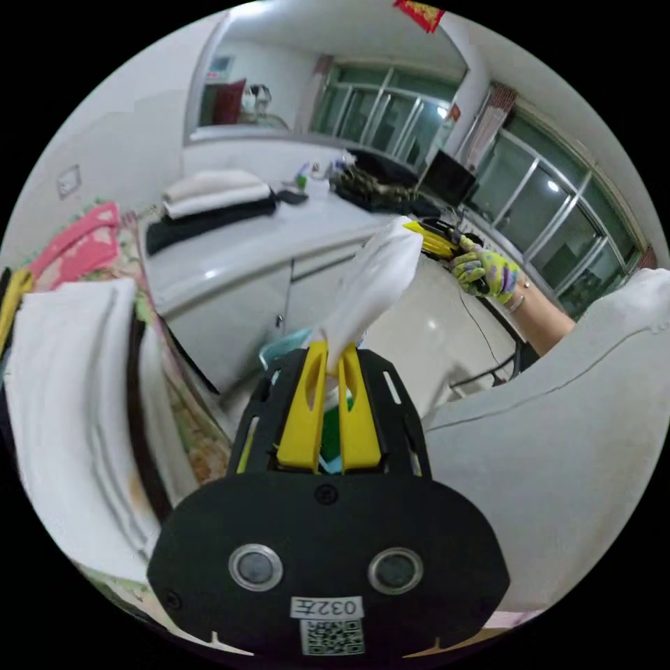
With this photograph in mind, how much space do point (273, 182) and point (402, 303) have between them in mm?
1316

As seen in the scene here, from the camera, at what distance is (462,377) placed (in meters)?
1.344

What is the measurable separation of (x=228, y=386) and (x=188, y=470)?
804mm

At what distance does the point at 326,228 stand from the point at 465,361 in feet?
4.888

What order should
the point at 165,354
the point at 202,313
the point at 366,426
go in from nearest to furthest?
1. the point at 366,426
2. the point at 165,354
3. the point at 202,313

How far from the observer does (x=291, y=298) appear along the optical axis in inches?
28.82

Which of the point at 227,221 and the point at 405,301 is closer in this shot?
the point at 227,221

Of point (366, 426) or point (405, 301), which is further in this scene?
point (405, 301)

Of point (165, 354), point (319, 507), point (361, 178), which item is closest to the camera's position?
point (319, 507)

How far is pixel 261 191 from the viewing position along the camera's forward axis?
1.549ft

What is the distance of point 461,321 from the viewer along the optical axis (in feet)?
5.590

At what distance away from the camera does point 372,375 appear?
0.308 feet

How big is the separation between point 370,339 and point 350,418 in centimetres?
128.9

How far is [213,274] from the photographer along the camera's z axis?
1.250 ft

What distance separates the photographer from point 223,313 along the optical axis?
20.23 inches

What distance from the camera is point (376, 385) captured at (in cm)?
8.9

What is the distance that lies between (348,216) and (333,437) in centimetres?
92.1

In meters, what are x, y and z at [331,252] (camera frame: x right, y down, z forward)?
(-0.018, -0.323, 0.671)

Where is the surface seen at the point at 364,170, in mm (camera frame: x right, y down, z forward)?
(132, -809, 720)

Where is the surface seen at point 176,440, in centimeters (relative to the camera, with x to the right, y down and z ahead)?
(-22.9, 13.9, 20.4)

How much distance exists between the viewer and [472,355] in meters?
1.497

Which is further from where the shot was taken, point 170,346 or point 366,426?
point 170,346

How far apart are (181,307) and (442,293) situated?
2163 millimetres
